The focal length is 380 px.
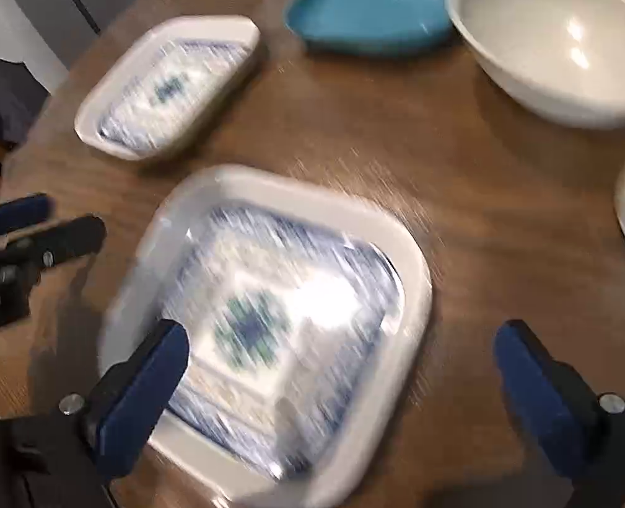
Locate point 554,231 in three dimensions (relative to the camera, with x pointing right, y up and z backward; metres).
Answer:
(0.121, 0.009, -0.164)

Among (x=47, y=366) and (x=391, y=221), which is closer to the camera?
(x=391, y=221)

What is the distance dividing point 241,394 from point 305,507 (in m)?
0.059

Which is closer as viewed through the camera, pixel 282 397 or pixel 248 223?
pixel 282 397

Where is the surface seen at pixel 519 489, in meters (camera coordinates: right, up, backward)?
(0.087, -0.107, -0.126)

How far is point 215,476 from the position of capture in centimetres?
14.6

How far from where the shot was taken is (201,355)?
7.03 inches

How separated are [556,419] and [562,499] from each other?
104 mm

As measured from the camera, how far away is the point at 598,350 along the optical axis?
13.7 centimetres

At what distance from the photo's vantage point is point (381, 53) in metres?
0.223

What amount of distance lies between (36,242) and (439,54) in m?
0.261

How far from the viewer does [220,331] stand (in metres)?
0.182

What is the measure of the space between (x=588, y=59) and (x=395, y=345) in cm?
22.3

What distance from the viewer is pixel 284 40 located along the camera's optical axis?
0.269 m

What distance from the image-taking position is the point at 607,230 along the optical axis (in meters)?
0.155

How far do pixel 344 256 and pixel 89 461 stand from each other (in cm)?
14.6

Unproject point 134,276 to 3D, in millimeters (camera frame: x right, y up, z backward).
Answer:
(-99, -14, -195)

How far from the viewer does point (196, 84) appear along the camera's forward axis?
26.8cm

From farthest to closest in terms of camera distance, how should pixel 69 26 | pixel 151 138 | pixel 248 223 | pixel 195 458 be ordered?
pixel 69 26 > pixel 151 138 > pixel 248 223 > pixel 195 458

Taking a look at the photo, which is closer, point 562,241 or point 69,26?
point 562,241

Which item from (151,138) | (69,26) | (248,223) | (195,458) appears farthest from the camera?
(69,26)

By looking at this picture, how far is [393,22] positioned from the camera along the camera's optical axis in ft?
0.797

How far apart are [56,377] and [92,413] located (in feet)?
0.629
